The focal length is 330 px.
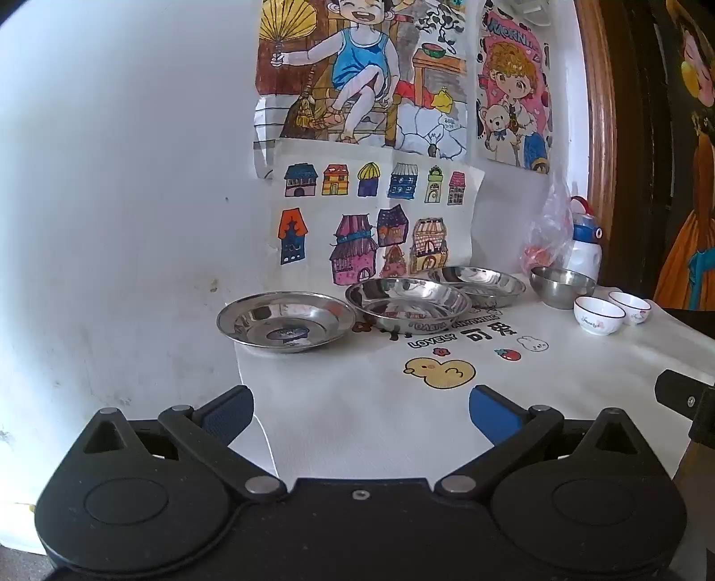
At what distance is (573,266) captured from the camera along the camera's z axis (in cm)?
59.8

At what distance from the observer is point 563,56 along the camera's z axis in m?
0.551

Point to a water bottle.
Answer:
(586, 243)

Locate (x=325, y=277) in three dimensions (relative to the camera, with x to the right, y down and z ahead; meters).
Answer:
(-0.053, -0.048, 0.509)

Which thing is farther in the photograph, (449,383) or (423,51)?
(423,51)

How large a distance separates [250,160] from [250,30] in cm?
20.2

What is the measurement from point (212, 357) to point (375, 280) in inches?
10.72

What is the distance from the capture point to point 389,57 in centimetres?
41.9

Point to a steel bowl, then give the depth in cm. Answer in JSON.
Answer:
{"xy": [561, 286], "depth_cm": 46.0}

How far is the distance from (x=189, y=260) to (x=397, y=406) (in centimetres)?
33.7

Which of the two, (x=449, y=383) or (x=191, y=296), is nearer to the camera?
(x=449, y=383)

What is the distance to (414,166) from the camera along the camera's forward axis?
1.664 feet

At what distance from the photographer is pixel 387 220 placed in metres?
0.518

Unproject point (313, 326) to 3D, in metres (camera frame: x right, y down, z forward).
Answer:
(-0.055, 0.021, 0.391)

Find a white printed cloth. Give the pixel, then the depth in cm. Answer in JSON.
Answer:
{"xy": [402, 402], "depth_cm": 26.9}

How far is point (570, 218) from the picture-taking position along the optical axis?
0.570 metres

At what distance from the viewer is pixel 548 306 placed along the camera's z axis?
0.499m

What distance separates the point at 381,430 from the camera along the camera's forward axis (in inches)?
9.23

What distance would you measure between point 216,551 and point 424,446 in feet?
0.654

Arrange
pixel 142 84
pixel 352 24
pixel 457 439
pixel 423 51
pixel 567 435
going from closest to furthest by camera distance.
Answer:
pixel 567 435
pixel 457 439
pixel 142 84
pixel 352 24
pixel 423 51
